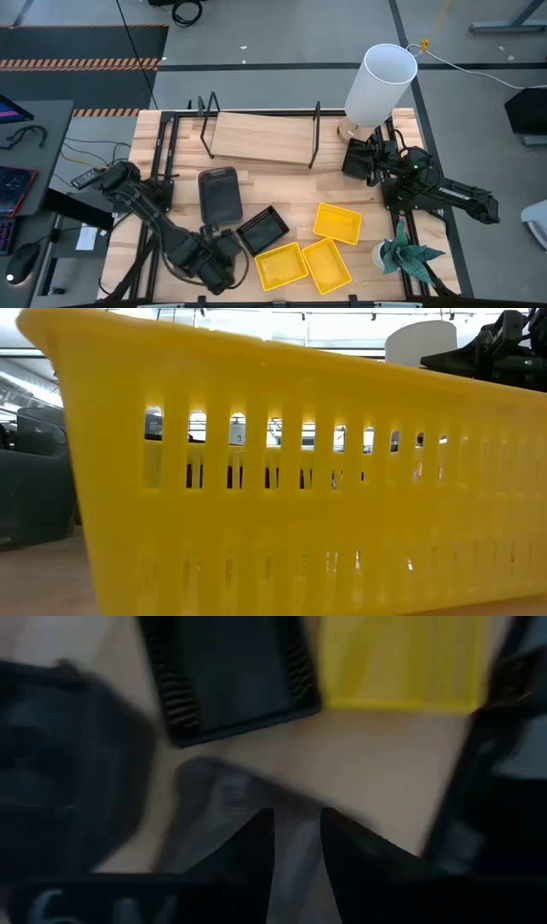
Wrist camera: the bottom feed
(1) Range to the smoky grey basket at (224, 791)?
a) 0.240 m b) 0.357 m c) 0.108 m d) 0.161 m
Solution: a
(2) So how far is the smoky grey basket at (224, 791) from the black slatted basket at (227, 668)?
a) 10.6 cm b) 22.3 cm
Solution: a
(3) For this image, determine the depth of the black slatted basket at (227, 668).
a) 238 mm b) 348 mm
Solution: a
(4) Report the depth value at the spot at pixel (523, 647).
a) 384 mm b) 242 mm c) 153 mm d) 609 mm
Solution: b
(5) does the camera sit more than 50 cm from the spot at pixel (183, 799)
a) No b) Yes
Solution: a
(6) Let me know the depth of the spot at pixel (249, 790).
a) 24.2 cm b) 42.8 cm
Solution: a
